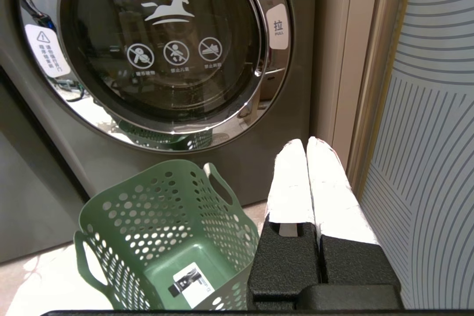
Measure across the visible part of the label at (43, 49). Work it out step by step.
True size ≈ 5.0 cm
Edges: (34, 54), (58, 44)
Apparent size = sqrt((58 - 34)^2 + (54 - 44)^2) = 26 px
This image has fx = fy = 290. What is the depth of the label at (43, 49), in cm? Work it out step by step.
Depth = focal length * true size / apparent size = 290 * 5.0 / 26 = 55.8 cm
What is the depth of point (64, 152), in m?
0.698
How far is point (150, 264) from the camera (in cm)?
80.3
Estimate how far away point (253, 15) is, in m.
0.616
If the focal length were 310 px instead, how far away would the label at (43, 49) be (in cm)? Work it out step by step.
Depth = focal length * true size / apparent size = 310 * 5.0 / 26 = 59.6 cm
